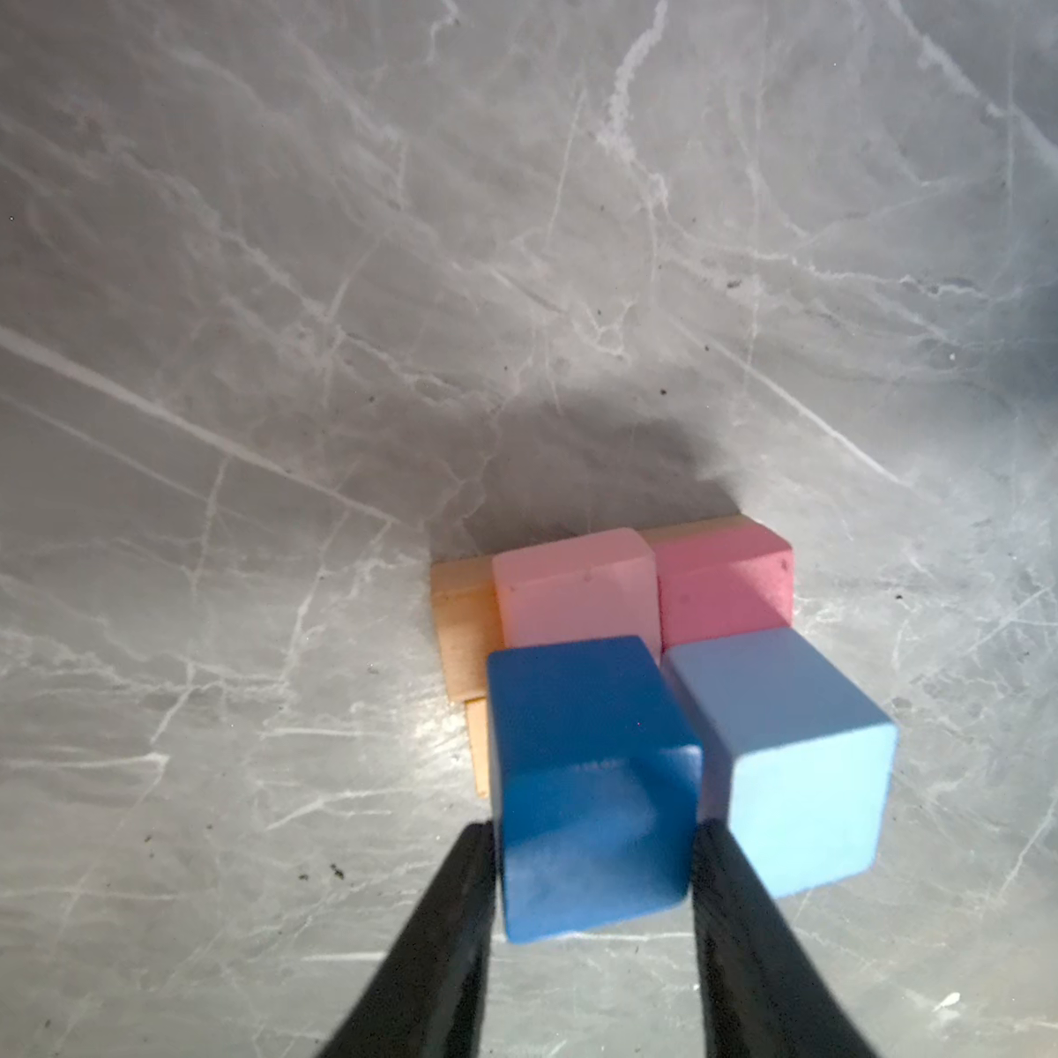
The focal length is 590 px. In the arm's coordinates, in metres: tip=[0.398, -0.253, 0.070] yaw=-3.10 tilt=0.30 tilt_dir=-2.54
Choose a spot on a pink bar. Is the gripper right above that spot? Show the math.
Pink bar: pixel (571, 587)
Where the gripper would land: (590, 862)
Gap right in the image ~ 0.002 m
Gap up in the image ~ 0.033 m
Image right, in the arm's axes = (cos(yaw), sin(yaw)) = (cos(-3.10), sin(-3.10)) = (-0.999, -0.042)
Image up, in the arm's axes = (-sin(yaw), cos(yaw)) = (0.042, -0.999)
Move = gap right * image right + gap up * image up = 0.002 * (-0.999, -0.042) + 0.033 * (0.042, -0.999) = (-0.001, -0.033) m
Target = tip + move = (0.398, -0.253) + (-0.001, -0.033) = (0.397, -0.286) m
Length of the move = sqrt((-0.001)**2 + (-0.033)**2) = 0.033 m
Lined up (within 0.02 m)? 0.033 >= 0.02, so no
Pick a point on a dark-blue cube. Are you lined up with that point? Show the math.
Dark-blue cube: pixel (587, 761)
Where the gripper would land: (590, 862)
Gap right in the image ~ -0.002 m
Gap up in the image ~ 0.022 m
Image right, in the arm's axes = (cos(yaw), sin(yaw)) = (cos(-3.10), sin(-3.10)) = (-0.999, -0.042)
Image up, in the arm's axes = (-sin(yaw), cos(yaw)) = (0.042, -0.999)
Move = gap right * image right + gap up * image up = -0.002 * (-0.999, -0.042) + 0.022 * (0.042, -0.999) = (0.003, -0.022) m
Target = tip + move = (0.398, -0.253) + (0.003, -0.022) = (0.401, -0.275) m
Length of the move = sqrt(0.003**2 + (-0.022)**2) = 0.022 m
Lined up (within 0.02 m)? 0.022 >= 0.02, so no
